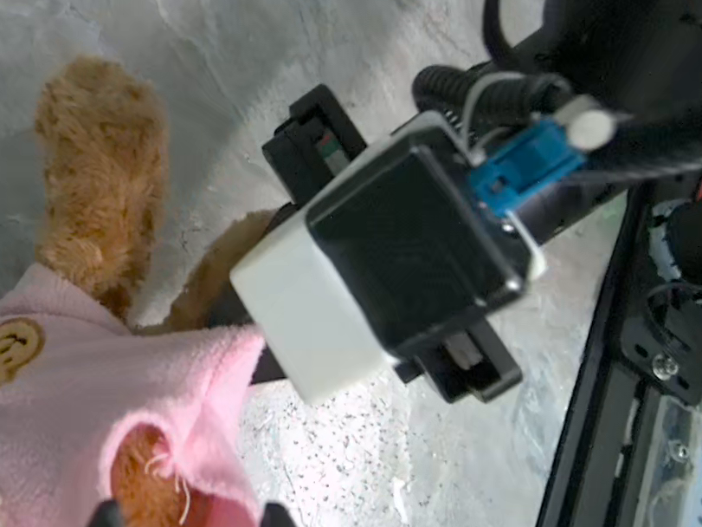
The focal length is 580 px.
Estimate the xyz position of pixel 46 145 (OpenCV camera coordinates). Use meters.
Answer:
(-0.126, -0.045, 0.218)

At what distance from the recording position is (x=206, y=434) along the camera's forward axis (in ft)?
0.518

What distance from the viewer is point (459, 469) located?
0.393 meters

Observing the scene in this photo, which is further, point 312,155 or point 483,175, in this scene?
point 312,155

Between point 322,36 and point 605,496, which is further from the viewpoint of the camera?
point 605,496

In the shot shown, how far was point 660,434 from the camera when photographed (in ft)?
1.527

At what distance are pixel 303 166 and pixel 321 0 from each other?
0.913 ft

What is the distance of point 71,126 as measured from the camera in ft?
0.707

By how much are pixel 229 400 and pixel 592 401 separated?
333mm

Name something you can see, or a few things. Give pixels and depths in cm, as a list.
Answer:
- armhole (160, 493): 14.9 cm

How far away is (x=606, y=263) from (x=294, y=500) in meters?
0.285

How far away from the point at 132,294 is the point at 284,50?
0.738 ft

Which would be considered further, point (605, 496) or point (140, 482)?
point (605, 496)

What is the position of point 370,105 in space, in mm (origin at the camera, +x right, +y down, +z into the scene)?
(11, -103, 418)

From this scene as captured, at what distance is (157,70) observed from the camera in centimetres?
34.4

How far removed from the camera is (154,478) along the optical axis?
148 mm

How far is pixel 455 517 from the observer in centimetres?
38.5

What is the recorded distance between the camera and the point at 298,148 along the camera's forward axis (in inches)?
7.20
